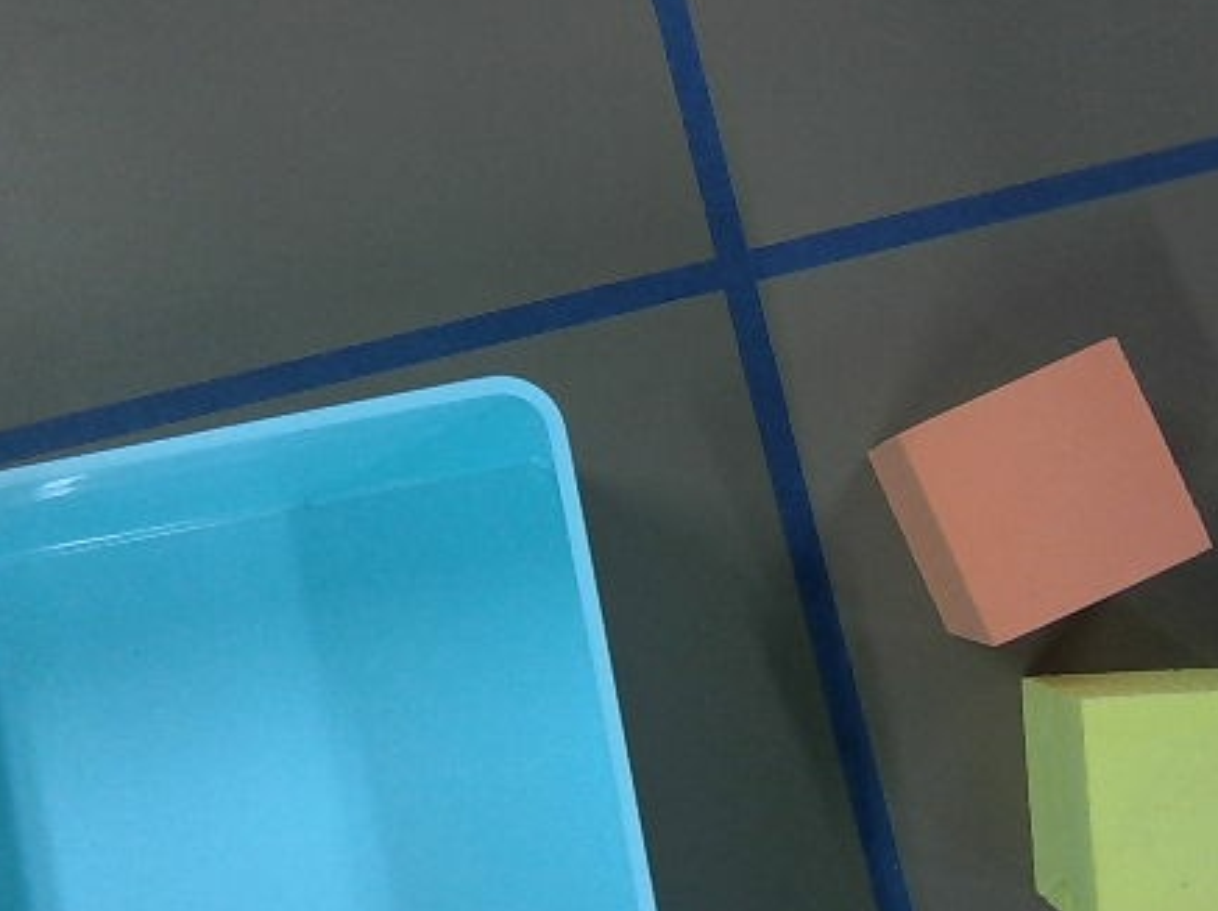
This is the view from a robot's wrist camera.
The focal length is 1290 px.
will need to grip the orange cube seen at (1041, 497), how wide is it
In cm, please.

7.4

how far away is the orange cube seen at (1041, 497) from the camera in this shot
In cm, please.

33.7

